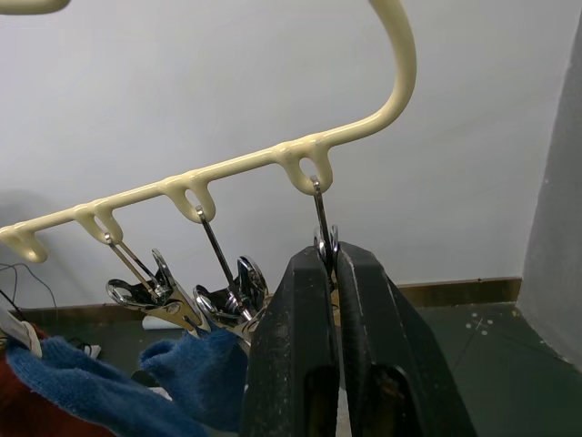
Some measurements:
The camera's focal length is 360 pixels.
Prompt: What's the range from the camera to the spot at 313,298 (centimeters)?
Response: 7.2 cm

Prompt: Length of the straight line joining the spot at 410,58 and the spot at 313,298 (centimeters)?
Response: 6.7 cm

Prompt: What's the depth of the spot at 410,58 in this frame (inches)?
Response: 3.6 in

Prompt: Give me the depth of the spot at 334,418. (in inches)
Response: 2.6 in

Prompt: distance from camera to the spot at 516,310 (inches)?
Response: 37.3 in

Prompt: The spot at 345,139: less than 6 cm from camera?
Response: nope

